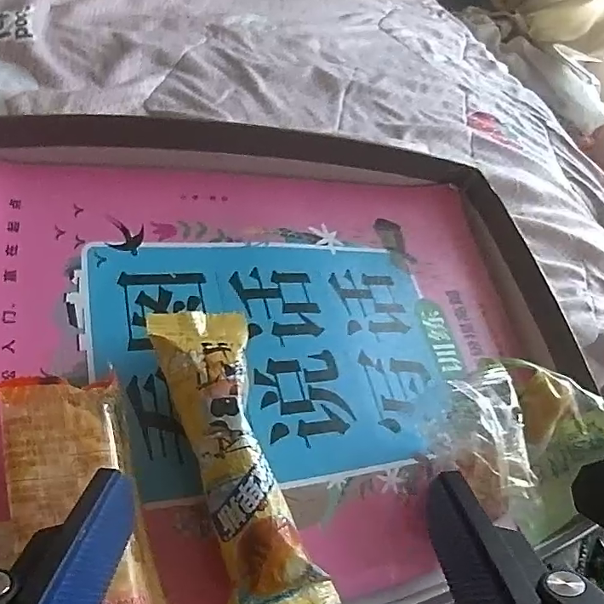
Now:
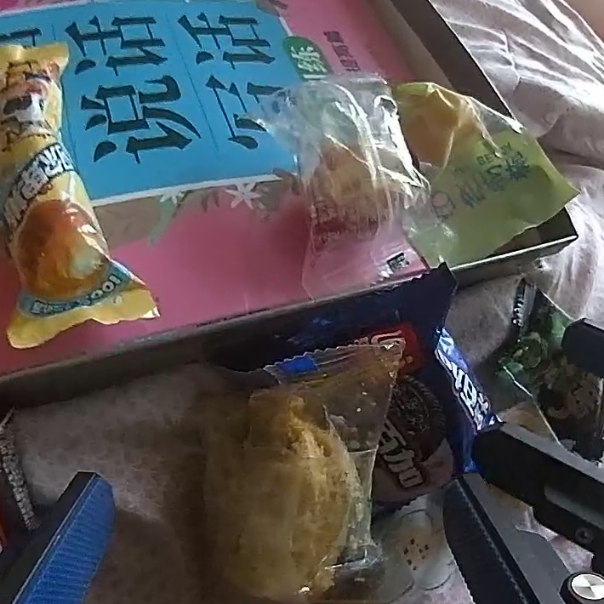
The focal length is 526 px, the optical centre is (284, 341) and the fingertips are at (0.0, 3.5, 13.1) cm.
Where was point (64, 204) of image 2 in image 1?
[277, 522]
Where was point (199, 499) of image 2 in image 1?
out of view
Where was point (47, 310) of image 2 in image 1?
[258, 603]
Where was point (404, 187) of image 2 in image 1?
[523, 491]
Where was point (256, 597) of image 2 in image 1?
out of view
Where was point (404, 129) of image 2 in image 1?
[525, 433]
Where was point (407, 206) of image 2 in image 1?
[520, 500]
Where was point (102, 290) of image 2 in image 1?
[300, 585]
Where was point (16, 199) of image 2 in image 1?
[234, 509]
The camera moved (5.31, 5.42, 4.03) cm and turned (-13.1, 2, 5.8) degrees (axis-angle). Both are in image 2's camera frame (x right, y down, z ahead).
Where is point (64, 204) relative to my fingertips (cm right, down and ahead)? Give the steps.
In image 1: (277, 522)
Lens distortion: too large to triangulate
Depth ~ 12.5 cm
Right of the camera ~ -5.7 cm
Down from the camera ~ -3.5 cm
Offset = (right, down, depth) - fingertips = (-5.7, -3.5, 12.5) - (0.0, 3.5, 13.1) = (-5.7, -7.0, -0.6) cm
Would closing now pinch that exact spot? no
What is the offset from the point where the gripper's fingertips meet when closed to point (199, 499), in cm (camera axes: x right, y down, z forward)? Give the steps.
In image 1: out of view, so can't triangulate
Depth ~ 13.7 cm
Right of the camera ~ -2.3 cm
Down from the camera ~ 4.3 cm
Offset = (right, down, depth) - fingertips = (-2.3, 4.3, 13.7) - (0.0, 3.5, 13.1) = (-2.3, 0.8, 0.6) cm
Would closing now pinch that exact spot? maybe
